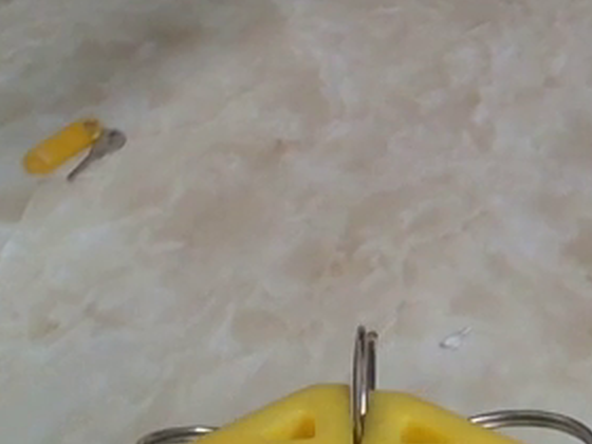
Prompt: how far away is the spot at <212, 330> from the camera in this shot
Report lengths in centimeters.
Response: Maybe 39.0 cm.

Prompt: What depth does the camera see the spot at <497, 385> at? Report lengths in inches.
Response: Depth: 14.1 in.

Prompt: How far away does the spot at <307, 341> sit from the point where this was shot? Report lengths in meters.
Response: Looks like 0.381 m.

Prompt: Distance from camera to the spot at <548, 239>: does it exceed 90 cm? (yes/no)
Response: no

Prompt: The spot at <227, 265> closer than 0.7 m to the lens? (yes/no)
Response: yes

